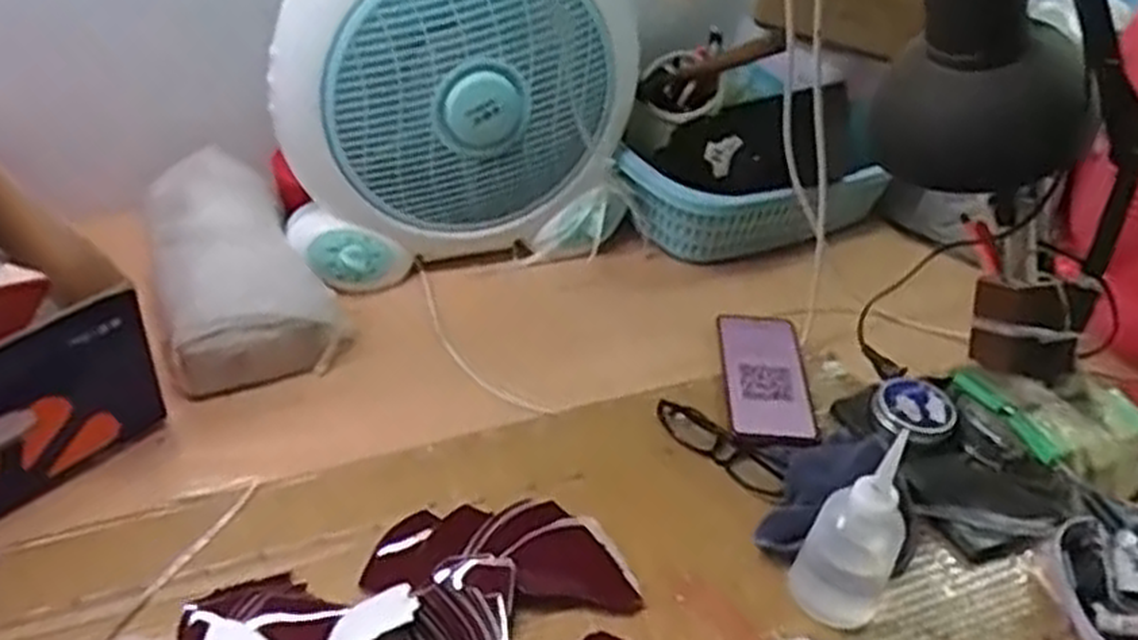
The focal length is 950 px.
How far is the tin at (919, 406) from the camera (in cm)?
83.7
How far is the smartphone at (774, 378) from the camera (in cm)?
88.1
